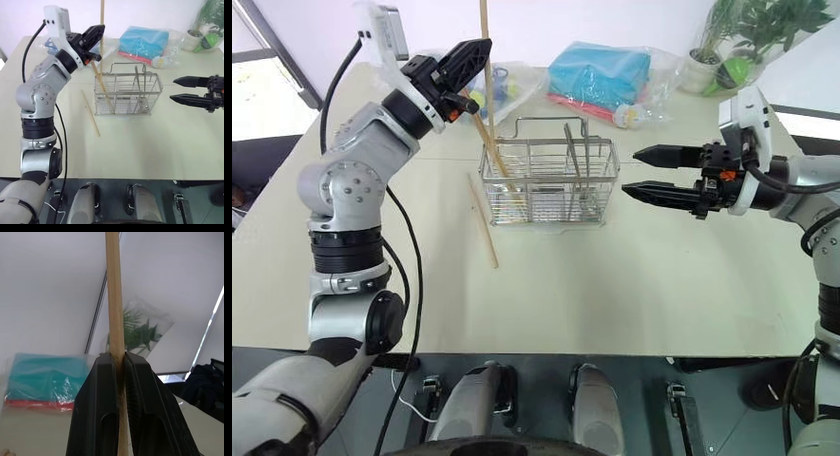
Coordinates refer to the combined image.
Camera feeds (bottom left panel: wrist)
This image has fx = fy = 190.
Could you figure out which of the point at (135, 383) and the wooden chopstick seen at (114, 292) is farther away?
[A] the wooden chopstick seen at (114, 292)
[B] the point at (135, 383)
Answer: [A] the wooden chopstick seen at (114, 292)
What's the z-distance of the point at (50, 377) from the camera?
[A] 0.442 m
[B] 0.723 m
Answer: [A] 0.442 m
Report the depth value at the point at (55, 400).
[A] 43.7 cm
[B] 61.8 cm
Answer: [A] 43.7 cm
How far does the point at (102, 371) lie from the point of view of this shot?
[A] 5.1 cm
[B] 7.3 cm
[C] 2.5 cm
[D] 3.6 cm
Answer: [B] 7.3 cm
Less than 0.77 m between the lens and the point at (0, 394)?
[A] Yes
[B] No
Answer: [A] Yes
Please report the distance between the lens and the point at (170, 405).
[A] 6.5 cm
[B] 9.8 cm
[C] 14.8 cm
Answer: [A] 6.5 cm
